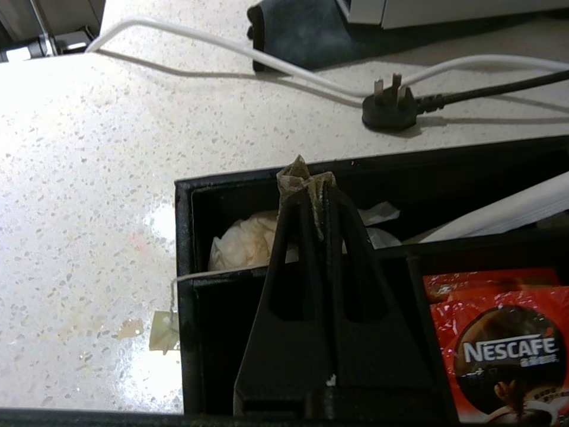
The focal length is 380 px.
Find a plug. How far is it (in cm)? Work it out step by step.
Pixel: (389, 107)
Edges: (363, 102), (416, 102)
Apparent span = 416 - 363 = 53 px
Physical span ≈ 3.8 cm
Distance from the camera = focal length × physical span / apparent span = 380 × 3.8 / 53 = 27.2 cm
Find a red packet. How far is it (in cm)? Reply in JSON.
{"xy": [510, 334], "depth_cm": 14.7}
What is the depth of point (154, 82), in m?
0.32
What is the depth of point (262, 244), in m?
0.14
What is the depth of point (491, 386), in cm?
14.6
